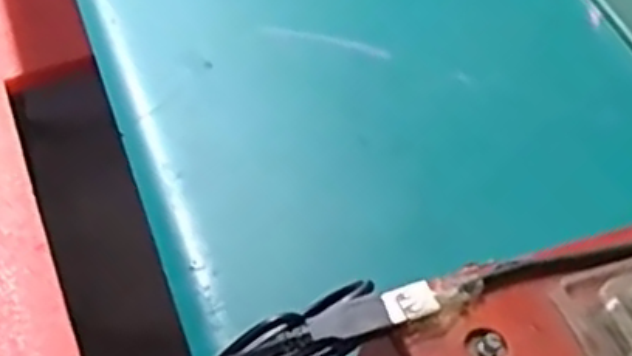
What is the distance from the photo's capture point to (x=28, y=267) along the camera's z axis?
560mm

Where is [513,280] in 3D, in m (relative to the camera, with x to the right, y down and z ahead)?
(0.075, 0.040, 0.370)

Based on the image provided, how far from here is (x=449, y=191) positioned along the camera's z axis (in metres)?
0.506

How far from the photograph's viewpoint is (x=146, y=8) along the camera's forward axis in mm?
550

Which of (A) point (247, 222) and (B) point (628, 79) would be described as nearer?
(A) point (247, 222)

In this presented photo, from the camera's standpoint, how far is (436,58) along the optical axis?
22.09 inches

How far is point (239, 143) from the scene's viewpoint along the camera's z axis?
0.494 meters

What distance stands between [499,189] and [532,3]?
0.147 metres

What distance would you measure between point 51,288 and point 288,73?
0.194 metres

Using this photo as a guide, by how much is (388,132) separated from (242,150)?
8.3cm

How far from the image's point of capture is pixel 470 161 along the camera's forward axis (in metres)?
0.520

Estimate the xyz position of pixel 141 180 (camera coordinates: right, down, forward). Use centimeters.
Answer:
(-9.0, 0.1, 47.8)

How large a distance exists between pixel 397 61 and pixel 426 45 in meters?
0.024

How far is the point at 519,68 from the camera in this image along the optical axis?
567 mm

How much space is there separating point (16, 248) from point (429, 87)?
0.269 m

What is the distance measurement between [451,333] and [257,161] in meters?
0.171

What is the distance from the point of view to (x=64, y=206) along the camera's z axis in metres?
1.329

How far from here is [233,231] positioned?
46.0 centimetres

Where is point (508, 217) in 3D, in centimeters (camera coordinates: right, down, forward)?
(10.0, 2.1, 50.7)
